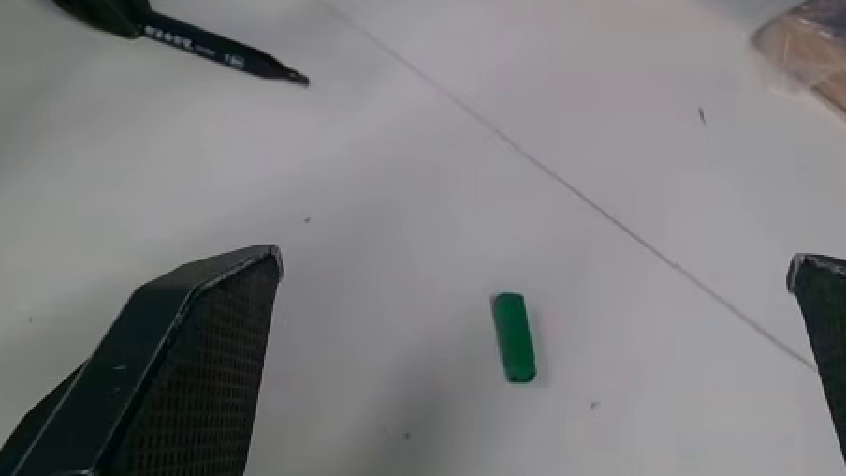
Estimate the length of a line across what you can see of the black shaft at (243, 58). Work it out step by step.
Physical size ~ 7.4 cm
Edge pixels: (146, 23), (310, 83)
Size in the image = sqrt((310 - 146)**2 + (83 - 23)**2) = 175 px
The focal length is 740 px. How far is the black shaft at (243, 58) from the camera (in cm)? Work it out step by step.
Distance = focal length * physical size / size in the image = 740 * 7.4 / 175 = 31.3 cm
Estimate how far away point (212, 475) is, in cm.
7.7
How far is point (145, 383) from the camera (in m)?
0.066
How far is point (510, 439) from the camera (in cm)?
24.9
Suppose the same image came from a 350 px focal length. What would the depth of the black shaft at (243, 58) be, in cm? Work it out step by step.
Distance = focal length * physical size / size in the image = 350 * 7.4 / 175 = 14.8 cm
